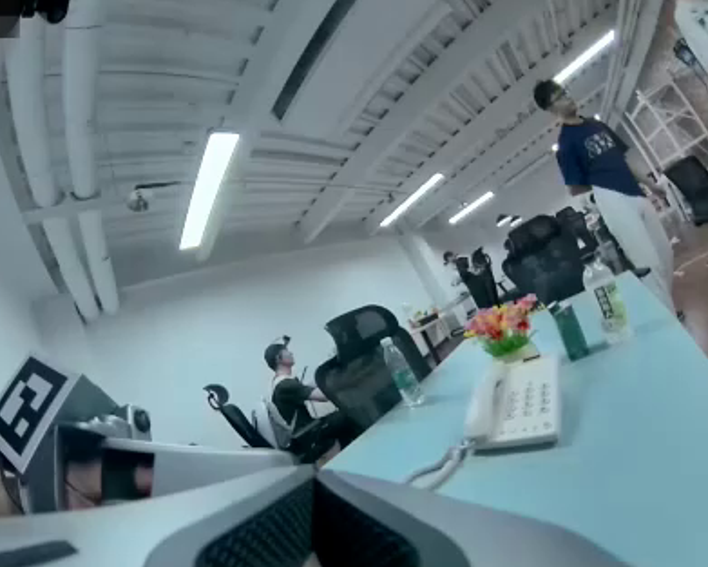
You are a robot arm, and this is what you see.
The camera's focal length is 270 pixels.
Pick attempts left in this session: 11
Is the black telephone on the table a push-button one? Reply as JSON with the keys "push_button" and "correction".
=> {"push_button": true, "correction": "The telephone on the table is white, not black."}
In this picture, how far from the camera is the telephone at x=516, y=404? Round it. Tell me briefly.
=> Maybe 42 cm.
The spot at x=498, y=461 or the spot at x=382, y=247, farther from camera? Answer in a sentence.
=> The spot at x=382, y=247 is further away.
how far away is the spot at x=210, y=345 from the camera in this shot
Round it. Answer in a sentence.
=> Its depth is about 266 cm.
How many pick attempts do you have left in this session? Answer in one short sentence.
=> There are 11 pick attempts left.
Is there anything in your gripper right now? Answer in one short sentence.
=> No, your gripper isn't holding anything.
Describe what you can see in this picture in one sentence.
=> A tilted view of an office shows a light blue table with a telephone, a pot of colourful flowers and some bottles, with office chairs, a seated person and a standing person beyond it.
